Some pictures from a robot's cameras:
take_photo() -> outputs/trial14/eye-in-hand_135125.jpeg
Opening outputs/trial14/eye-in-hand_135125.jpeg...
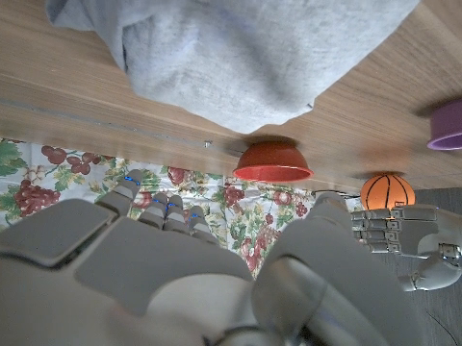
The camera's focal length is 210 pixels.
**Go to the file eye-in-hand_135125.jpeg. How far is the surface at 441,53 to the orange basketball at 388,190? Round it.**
45 centimeters

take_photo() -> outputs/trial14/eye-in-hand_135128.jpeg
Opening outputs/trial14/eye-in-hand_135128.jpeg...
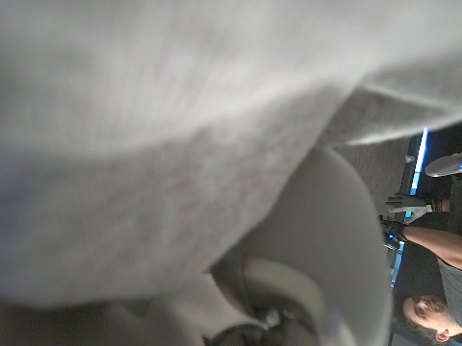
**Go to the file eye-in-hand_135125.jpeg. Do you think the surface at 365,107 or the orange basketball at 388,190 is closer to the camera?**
The surface at 365,107

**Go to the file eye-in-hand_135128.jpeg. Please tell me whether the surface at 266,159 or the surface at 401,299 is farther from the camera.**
The surface at 401,299

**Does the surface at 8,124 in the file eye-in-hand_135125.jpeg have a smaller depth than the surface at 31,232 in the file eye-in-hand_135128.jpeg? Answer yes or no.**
No

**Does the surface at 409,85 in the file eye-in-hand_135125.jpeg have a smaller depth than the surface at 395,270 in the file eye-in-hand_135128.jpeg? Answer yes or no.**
Yes

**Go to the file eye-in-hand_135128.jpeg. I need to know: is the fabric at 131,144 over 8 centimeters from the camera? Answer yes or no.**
No

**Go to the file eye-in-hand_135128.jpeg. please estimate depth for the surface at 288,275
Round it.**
5 centimeters

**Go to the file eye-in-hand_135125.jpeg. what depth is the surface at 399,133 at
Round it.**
37 centimeters

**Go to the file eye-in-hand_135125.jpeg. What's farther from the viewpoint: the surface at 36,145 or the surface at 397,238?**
The surface at 36,145

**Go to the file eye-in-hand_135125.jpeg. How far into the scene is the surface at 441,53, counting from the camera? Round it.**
20 centimeters

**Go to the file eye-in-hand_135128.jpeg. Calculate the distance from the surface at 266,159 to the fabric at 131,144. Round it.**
4 centimeters

